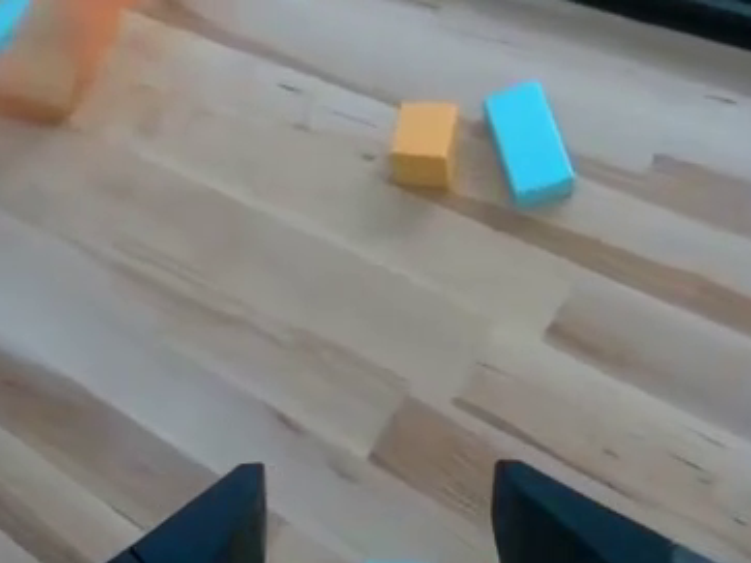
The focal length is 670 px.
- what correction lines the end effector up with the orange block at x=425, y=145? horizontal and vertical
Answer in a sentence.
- To line the gripper up with the orange block at x=425, y=145, it should move 0.040 meters to the right and 0.046 meters up.
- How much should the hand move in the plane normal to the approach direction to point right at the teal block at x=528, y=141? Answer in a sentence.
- The end effector points straight at the teal block at x=528, y=141 after shifting 0.093 meters to the right and 0.048 meters up.
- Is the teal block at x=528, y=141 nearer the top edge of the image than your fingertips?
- Yes.
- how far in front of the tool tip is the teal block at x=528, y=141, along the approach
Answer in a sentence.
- The gripper's remaining advance to be level with the teal block at x=528, y=141 is 0.261 meters.
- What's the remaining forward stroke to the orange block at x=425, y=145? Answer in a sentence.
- Moving straight along its axis, the tool tip reaches the level of the orange block at x=425, y=145 after 0.256 meters.
